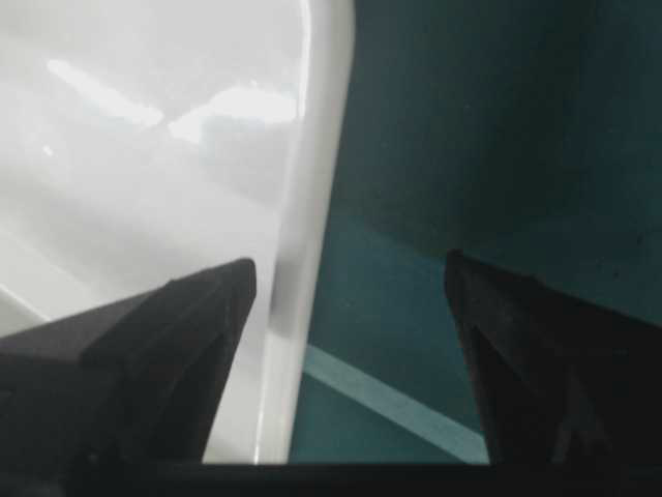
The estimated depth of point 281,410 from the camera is twenty-three centimetres.
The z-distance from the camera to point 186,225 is twenty-three centimetres.
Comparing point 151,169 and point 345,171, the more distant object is point 151,169.
